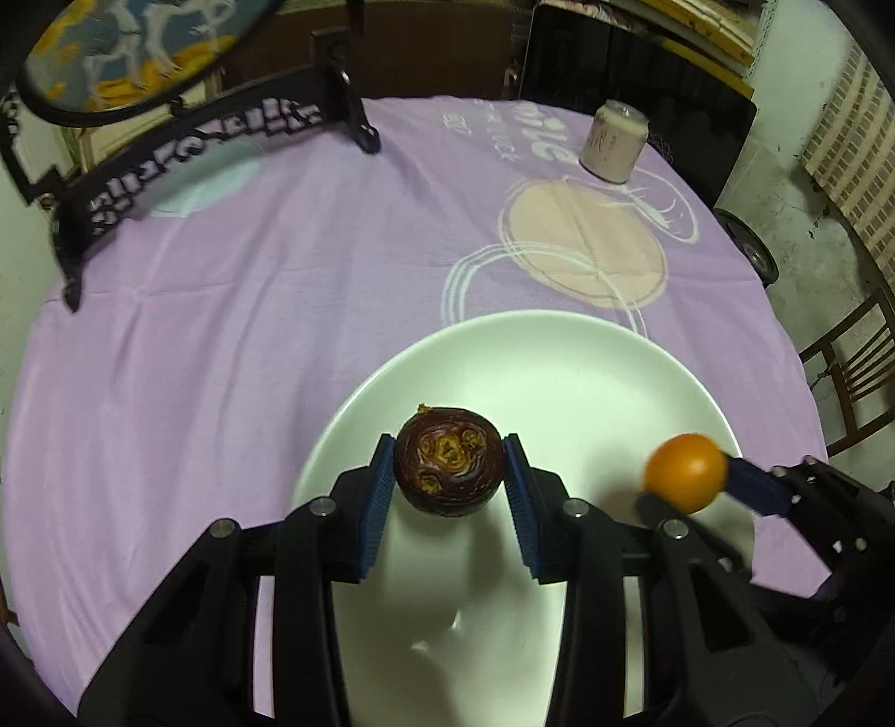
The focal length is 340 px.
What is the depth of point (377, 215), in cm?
25.7
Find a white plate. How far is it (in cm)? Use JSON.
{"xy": [560, 358], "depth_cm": 18.6}
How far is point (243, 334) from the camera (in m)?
0.189
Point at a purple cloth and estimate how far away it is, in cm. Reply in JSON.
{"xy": [281, 279], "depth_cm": 21.3}
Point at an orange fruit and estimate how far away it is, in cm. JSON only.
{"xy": [684, 473], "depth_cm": 10.7}
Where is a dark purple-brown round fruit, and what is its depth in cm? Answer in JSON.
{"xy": [450, 458], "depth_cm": 10.8}
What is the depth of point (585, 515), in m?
0.073
